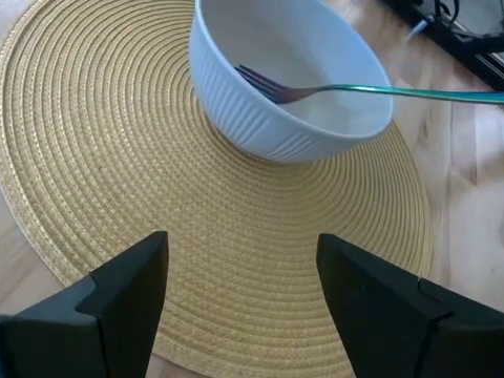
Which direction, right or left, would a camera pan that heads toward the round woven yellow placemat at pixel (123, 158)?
left
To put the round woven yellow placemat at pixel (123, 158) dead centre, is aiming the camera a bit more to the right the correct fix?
no
